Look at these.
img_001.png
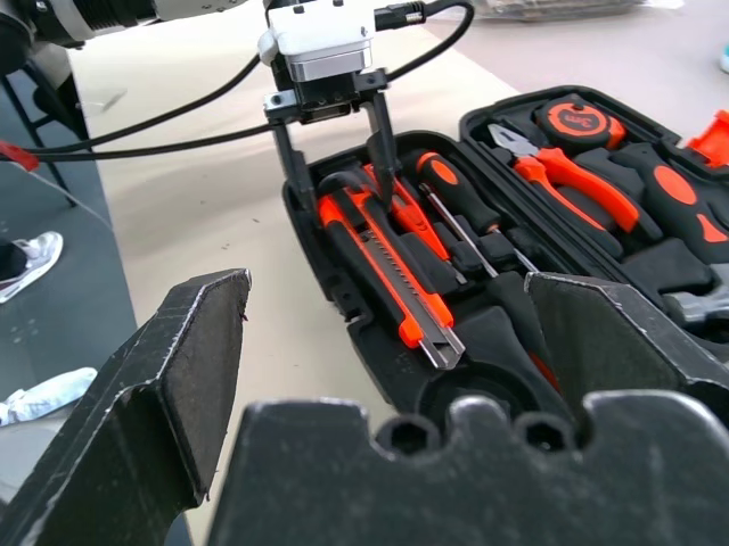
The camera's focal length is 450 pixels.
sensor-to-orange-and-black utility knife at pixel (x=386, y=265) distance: 0.265 meters
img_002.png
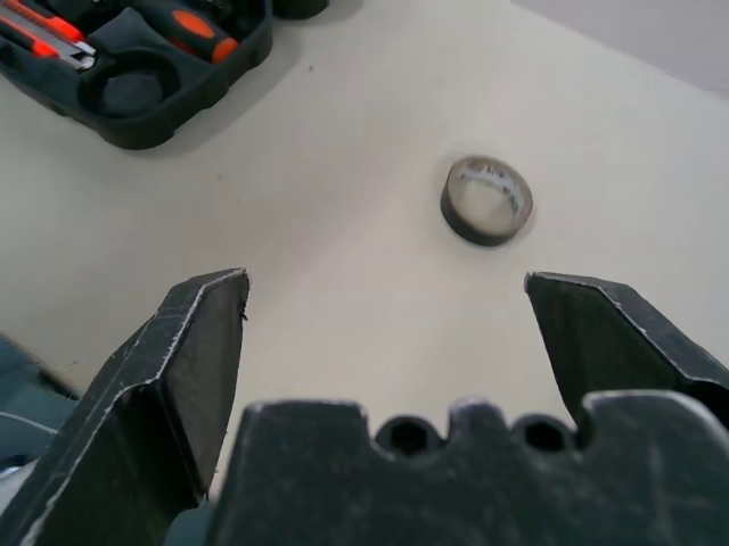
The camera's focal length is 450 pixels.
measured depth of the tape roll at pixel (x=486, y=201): 0.270 meters
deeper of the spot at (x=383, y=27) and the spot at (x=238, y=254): The spot at (x=383, y=27)
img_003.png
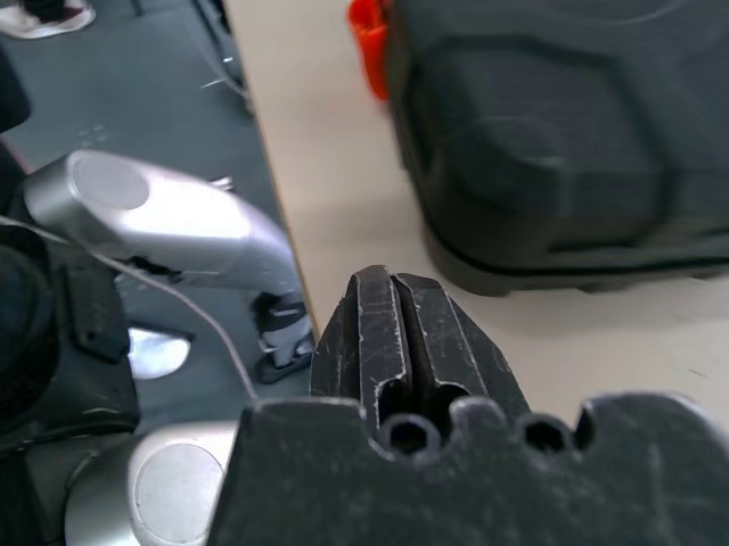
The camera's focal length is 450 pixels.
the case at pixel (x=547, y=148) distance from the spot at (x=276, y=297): 0.480 meters
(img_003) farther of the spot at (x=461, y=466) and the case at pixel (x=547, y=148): The case at pixel (x=547, y=148)
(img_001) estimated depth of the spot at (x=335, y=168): 0.336 meters
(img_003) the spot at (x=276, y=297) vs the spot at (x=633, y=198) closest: The spot at (x=633, y=198)
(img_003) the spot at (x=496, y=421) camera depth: 0.060 meters
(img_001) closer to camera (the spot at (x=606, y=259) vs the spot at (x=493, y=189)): The spot at (x=606, y=259)
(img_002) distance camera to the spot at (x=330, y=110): 0.299 meters
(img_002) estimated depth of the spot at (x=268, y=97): 0.299 meters
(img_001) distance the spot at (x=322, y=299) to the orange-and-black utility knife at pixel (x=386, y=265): 0.050 meters
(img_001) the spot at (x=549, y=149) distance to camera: 0.335 meters
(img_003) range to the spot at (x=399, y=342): 0.069 meters
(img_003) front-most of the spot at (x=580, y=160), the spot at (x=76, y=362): The spot at (x=580, y=160)
